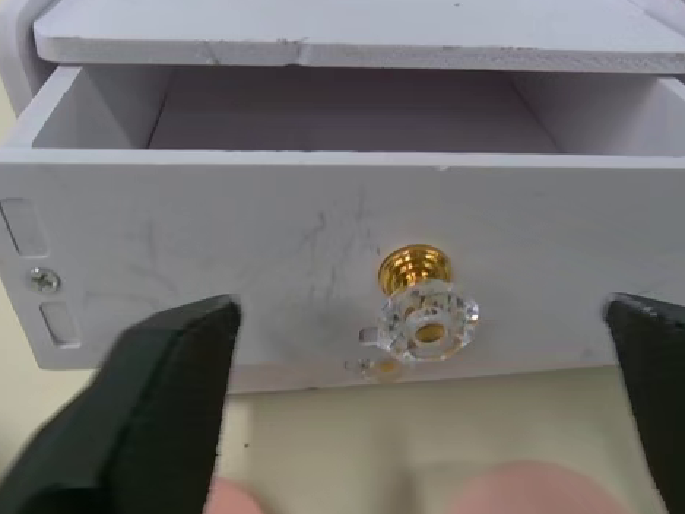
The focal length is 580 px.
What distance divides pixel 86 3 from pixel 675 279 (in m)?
0.147

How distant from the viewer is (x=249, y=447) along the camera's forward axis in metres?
0.177

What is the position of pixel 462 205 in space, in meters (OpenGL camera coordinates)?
(0.021, 0.009, -0.102)

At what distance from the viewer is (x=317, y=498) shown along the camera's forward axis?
16.4 centimetres

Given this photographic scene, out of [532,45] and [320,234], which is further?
[532,45]

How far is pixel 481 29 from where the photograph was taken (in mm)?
138

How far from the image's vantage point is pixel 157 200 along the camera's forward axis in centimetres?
9.8

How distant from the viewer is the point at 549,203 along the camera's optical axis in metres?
0.103

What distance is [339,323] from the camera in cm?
12.0

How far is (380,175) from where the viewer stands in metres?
0.098

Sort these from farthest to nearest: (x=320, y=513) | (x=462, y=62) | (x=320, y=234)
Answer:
(x=320, y=513) > (x=462, y=62) > (x=320, y=234)

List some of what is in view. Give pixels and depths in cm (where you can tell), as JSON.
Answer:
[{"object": "gold-and-clear drawer knob", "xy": [425, 313]}, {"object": "gold-knobbed open white drawer", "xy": [386, 267], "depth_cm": 10.9}]

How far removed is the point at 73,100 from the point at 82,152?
3.3 cm

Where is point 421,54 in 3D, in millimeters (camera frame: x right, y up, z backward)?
(18, 46, -129)

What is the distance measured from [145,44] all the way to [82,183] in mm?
43

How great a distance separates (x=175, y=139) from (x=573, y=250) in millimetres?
119

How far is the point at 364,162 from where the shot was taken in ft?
0.317

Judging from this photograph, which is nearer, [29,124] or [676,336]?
[676,336]
